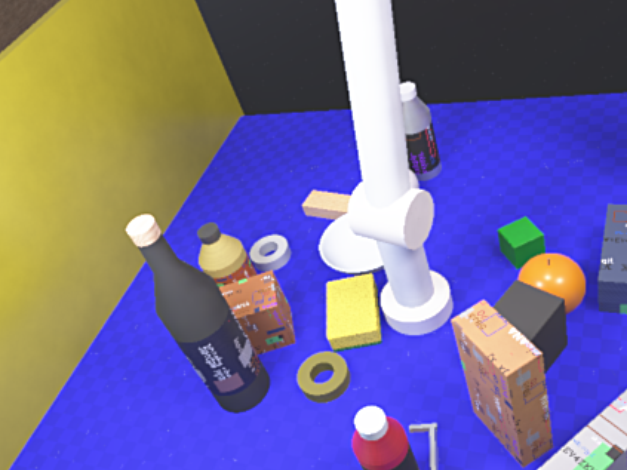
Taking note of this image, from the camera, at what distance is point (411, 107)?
1026 millimetres

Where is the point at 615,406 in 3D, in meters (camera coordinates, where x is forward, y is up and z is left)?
(0.634, -0.161, -0.283)

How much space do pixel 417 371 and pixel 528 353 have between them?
24.3 centimetres

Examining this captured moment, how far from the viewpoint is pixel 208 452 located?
2.771ft

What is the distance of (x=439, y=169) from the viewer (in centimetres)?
110.4

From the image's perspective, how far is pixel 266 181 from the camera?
1.23 m

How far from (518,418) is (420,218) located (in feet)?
0.80

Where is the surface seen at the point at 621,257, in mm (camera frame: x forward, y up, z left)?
(803, -26, -364)

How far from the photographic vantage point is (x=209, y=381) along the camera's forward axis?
834 millimetres

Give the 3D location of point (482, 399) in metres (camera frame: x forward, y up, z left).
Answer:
(0.717, -0.174, -0.179)

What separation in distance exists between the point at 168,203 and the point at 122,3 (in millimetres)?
340

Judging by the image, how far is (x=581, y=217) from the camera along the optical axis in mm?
946

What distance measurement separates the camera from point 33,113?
947mm

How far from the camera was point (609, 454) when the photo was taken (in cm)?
60.4

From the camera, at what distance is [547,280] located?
0.80 m
